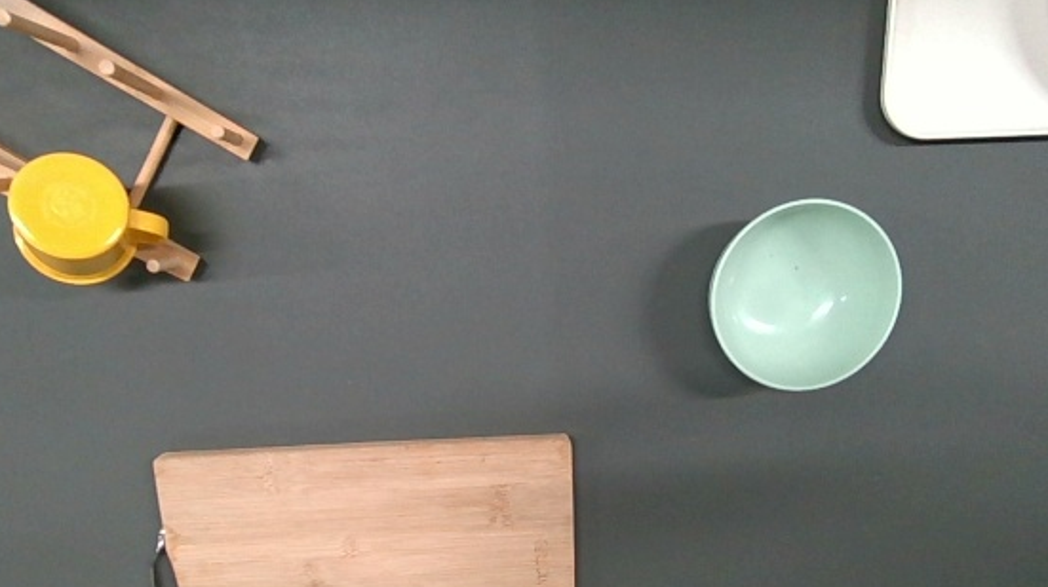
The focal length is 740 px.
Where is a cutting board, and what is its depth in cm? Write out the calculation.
Location: (362, 578)
Edges: (179, 586), (574, 569)
Apparent size = √((574 − 179)² + (586 − 569)²) = 395 px
Real size ≈ 32.4 cm
Distance = focal length × real size / apparent size = 740 × 32.4 / 395 = 60.7 cm
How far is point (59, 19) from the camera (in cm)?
51.9
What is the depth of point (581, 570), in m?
0.61
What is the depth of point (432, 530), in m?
0.59
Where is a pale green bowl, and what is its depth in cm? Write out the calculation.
Location: (805, 285)
Edges: (736, 365), (877, 224)
Apparent size = √((877 − 736)² + (365 − 224)²) = 199 px
Real size ≈ 13.4 cm
Distance = focal length × real size / apparent size = 740 × 13.4 / 199 = 49.8 cm
